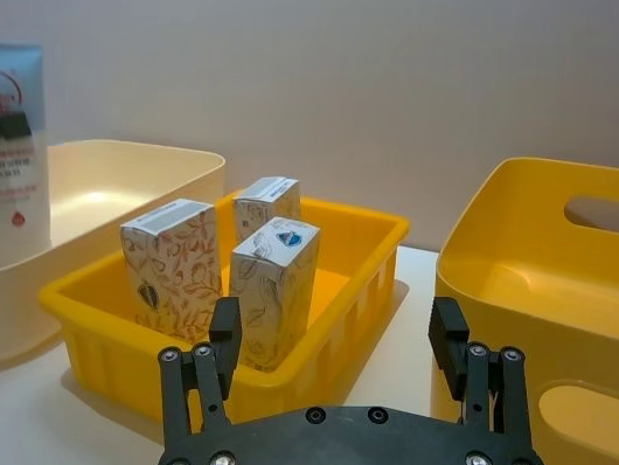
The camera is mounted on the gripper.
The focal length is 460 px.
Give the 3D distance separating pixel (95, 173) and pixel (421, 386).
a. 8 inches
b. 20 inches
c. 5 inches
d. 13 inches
b
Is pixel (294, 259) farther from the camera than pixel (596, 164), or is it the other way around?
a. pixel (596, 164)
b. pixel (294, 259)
a
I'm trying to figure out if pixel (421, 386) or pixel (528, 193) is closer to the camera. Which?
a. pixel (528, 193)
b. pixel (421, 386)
b
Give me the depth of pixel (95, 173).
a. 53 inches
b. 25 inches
b
